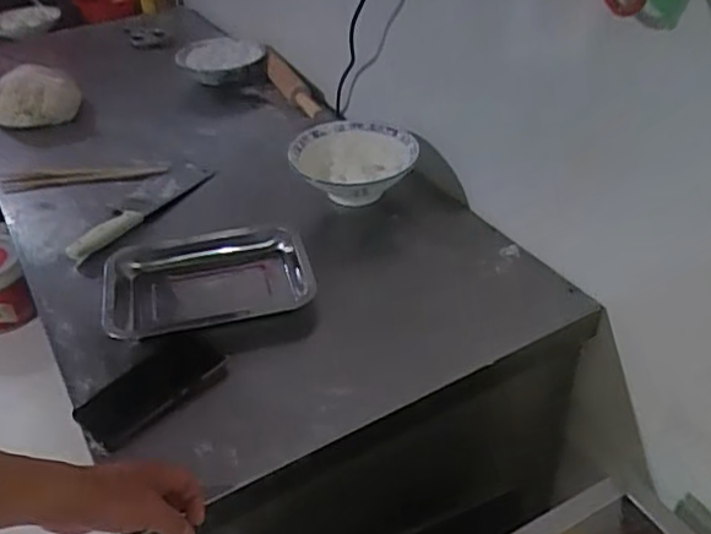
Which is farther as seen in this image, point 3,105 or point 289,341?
point 3,105

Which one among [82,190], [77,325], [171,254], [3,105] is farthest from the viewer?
[3,105]

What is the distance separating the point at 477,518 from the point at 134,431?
1.431 ft

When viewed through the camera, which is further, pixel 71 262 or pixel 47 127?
pixel 47 127

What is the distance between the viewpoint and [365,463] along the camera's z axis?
76.7 centimetres

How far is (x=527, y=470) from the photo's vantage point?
910 millimetres

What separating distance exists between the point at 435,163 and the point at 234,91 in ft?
1.426

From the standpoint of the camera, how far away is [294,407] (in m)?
0.765

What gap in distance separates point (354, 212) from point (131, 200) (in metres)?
0.320

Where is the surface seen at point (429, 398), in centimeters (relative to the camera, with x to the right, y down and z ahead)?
(8.1, 14.4, 76.5)

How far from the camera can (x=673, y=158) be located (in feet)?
4.868

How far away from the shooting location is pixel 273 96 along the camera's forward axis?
3.952 feet

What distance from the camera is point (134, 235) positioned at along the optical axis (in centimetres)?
96.2

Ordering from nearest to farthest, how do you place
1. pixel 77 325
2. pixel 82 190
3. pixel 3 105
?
1. pixel 77 325
2. pixel 82 190
3. pixel 3 105

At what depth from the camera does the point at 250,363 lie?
81.2 cm

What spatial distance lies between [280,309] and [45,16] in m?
1.074

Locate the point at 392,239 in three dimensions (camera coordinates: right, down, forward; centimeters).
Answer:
(5.6, -4.1, 105.5)

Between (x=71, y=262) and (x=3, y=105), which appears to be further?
(x=3, y=105)

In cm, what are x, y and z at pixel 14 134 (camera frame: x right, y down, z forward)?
(-55.8, -21.7, 114.8)

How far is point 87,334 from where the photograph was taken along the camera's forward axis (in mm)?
801

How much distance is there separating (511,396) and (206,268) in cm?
42.1

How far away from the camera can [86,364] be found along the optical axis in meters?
0.776

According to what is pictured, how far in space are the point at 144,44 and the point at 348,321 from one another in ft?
2.236
